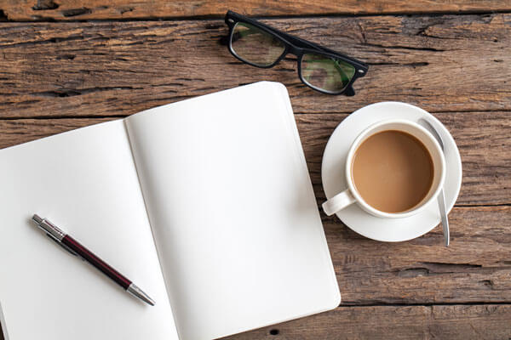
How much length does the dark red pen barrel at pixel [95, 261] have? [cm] around 7.7 cm
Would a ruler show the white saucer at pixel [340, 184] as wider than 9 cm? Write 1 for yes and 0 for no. 1
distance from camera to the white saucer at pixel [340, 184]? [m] around 0.703 m
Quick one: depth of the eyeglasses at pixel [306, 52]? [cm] around 72.6 cm
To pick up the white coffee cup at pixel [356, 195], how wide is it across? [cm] around 9.0 cm
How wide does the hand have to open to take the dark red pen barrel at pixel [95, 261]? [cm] around 0.9 cm
